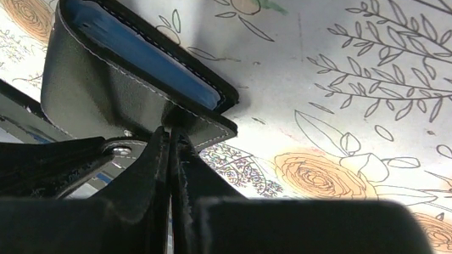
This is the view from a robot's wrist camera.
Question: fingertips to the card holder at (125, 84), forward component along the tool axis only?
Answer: 0.5 cm

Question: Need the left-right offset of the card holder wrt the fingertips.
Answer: left 1.6 cm

